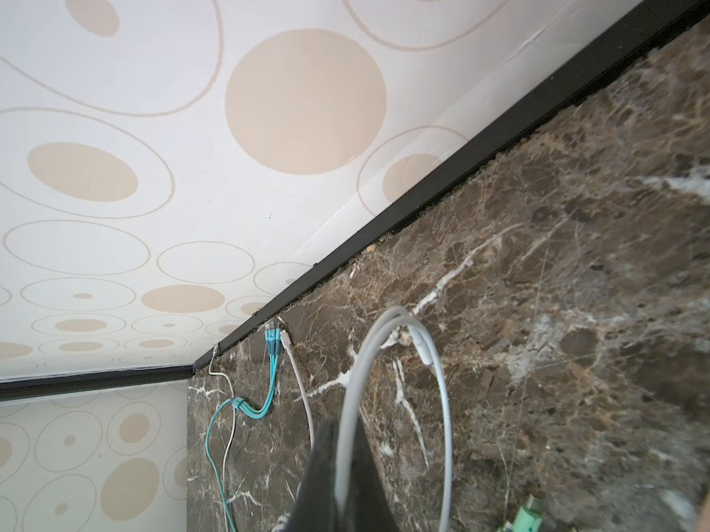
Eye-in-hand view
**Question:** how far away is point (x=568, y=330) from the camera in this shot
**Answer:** 160 millimetres

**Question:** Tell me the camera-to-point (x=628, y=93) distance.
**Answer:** 150 millimetres

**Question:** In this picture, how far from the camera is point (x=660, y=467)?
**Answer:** 132 millimetres

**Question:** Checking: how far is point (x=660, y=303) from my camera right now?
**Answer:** 136 millimetres

